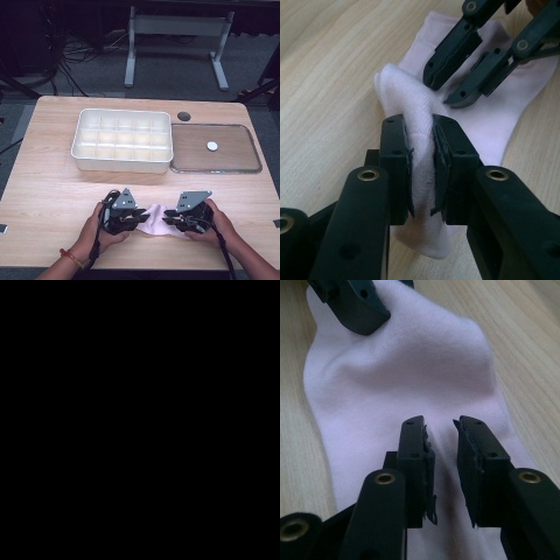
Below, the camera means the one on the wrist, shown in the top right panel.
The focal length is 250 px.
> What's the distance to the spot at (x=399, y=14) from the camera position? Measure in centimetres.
21 centimetres
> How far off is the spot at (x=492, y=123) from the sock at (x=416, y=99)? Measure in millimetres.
70 millimetres
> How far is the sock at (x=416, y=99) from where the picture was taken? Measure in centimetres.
11 centimetres
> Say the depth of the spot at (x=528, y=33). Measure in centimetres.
13 centimetres
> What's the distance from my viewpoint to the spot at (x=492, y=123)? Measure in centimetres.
16 centimetres
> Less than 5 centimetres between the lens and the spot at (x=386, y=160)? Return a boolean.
false
